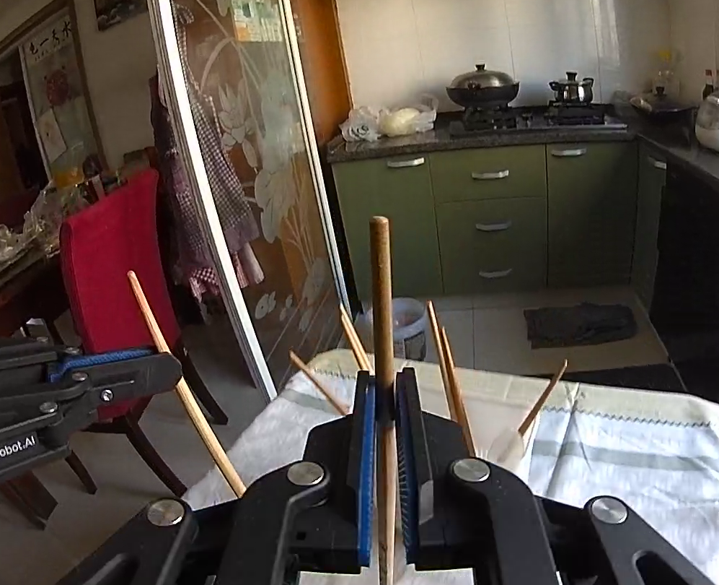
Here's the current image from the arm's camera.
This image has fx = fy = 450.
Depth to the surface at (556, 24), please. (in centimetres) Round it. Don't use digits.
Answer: One hundred seventy-one centimetres
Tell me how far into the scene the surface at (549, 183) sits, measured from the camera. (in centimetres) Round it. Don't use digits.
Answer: One hundred sixty-two centimetres
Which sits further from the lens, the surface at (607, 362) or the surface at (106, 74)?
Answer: The surface at (106, 74)
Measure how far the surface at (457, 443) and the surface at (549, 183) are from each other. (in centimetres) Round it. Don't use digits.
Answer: One hundred seventy-five centimetres
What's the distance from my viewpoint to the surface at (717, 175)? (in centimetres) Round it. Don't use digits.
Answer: Eighty-eight centimetres
